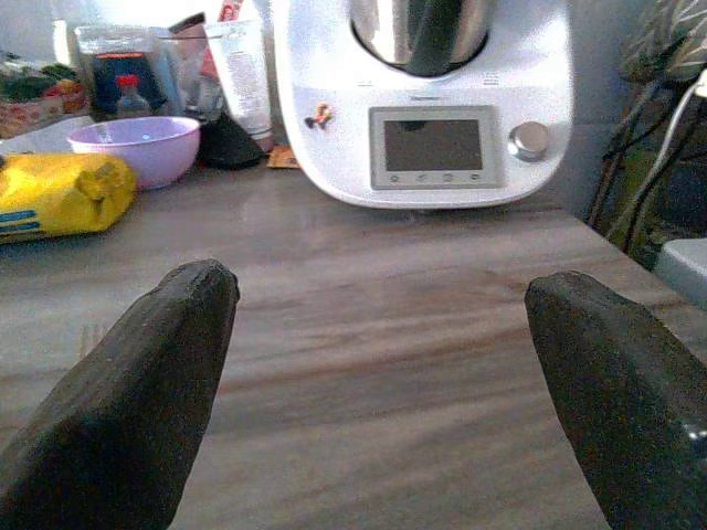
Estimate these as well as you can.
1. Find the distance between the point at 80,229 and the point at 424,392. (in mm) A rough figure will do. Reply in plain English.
As the crow flies, the point at 80,229 to the point at 424,392 is 308mm.
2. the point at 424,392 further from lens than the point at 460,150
No.
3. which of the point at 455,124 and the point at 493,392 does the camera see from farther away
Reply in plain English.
In this photo, of the point at 455,124 and the point at 493,392, the more distant one is the point at 455,124.
